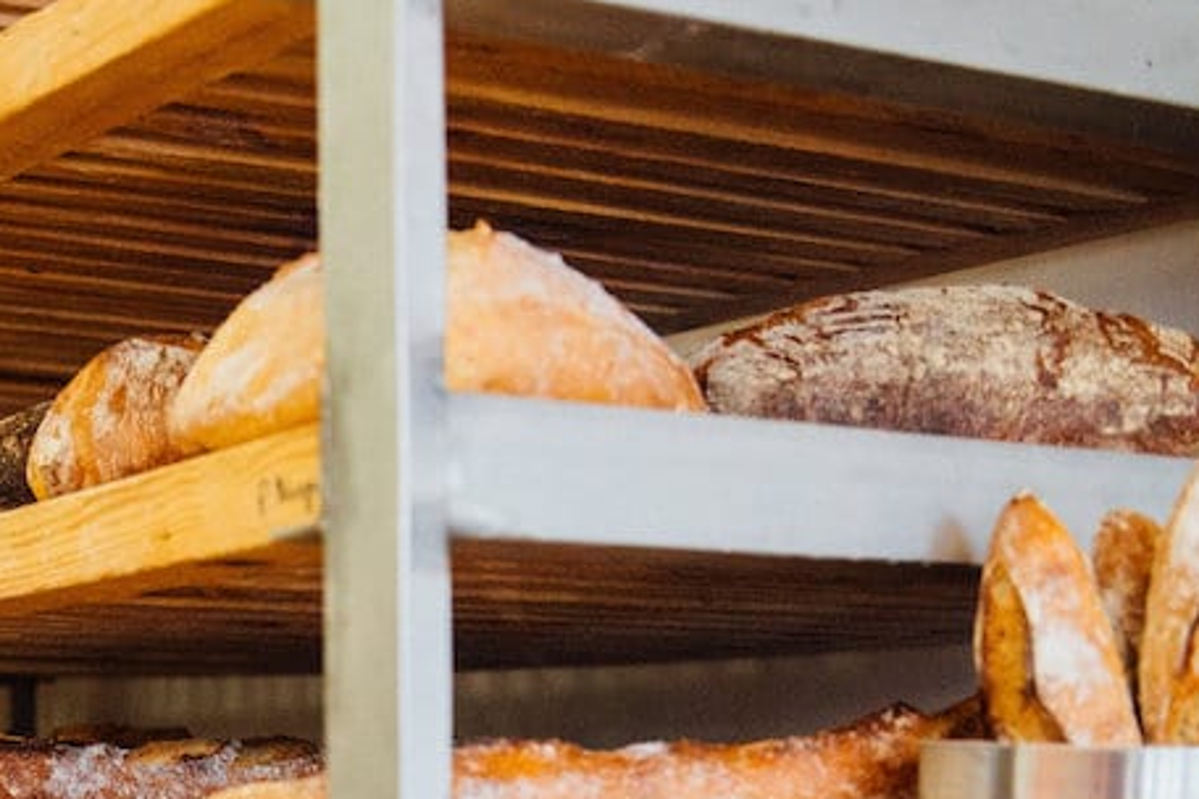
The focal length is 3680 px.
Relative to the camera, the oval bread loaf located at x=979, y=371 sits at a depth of one hundred ninety-five centimetres.
